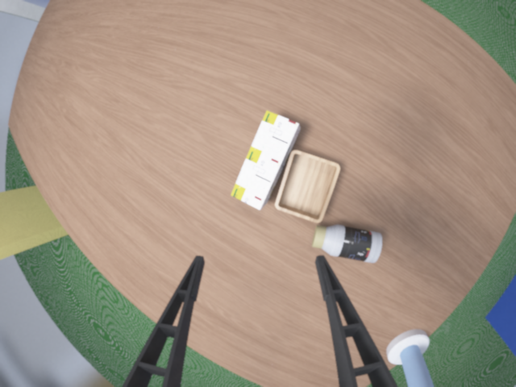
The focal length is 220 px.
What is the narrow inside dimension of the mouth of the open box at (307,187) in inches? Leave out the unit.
2
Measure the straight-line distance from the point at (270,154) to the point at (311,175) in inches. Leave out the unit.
3
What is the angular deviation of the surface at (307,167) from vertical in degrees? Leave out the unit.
90
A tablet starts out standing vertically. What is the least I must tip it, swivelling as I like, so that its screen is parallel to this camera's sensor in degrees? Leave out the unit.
73
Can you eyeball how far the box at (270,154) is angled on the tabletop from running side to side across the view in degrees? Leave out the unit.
66
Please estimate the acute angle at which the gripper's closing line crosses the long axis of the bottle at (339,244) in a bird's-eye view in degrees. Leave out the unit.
10
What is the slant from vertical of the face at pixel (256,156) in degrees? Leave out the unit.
90
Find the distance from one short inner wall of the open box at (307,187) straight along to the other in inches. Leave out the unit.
3
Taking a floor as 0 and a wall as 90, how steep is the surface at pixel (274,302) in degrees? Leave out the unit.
0
